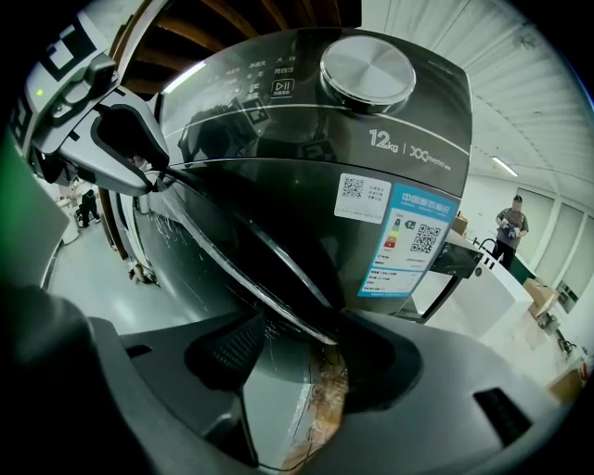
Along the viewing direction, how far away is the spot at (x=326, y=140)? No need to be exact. Approx. 9cm
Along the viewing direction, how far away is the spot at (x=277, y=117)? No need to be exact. Approx. 9cm
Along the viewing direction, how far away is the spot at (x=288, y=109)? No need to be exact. Approx. 9cm
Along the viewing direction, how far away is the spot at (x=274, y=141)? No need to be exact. Approx. 10cm
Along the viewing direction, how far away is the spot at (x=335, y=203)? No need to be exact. Approx. 11cm
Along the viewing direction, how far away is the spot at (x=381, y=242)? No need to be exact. Approx. 11cm
